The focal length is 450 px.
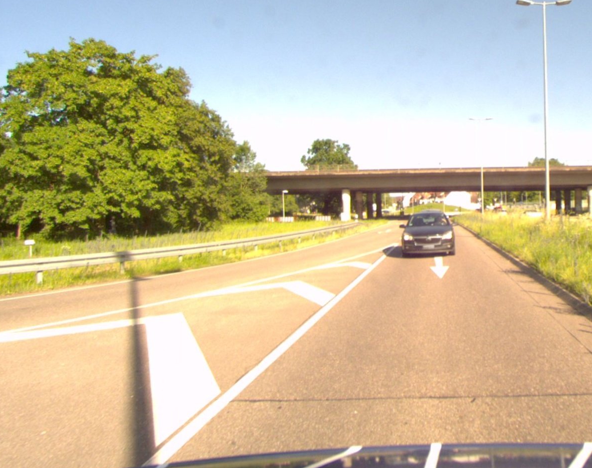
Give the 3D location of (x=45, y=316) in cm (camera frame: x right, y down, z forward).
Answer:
(-433, 150, 1037)

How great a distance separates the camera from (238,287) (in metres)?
11.9

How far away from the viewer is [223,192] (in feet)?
109

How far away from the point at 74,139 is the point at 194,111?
5981mm

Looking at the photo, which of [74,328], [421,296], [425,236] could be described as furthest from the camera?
[425,236]

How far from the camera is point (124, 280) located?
48.6 ft

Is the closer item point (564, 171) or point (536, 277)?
point (536, 277)

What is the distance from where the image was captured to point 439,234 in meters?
13.9

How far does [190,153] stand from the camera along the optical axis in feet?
94.9

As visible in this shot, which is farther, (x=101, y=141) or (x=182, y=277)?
(x=101, y=141)

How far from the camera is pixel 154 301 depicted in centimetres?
1106

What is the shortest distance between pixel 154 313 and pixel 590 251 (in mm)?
9492

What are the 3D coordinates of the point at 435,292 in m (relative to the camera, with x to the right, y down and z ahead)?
(2.75, 1.17, 8.62)

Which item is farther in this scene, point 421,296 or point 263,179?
point 263,179

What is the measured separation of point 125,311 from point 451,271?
277 inches

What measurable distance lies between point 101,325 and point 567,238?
34.5 ft

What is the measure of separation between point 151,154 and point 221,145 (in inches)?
179

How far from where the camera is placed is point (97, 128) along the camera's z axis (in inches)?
1019

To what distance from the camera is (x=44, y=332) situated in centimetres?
874

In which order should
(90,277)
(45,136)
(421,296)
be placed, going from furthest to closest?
(45,136) > (90,277) > (421,296)

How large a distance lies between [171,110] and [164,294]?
19.4 meters

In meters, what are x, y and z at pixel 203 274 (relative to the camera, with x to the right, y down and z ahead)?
(-2.53, 1.22, 15.59)

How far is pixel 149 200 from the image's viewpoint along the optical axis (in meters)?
27.1
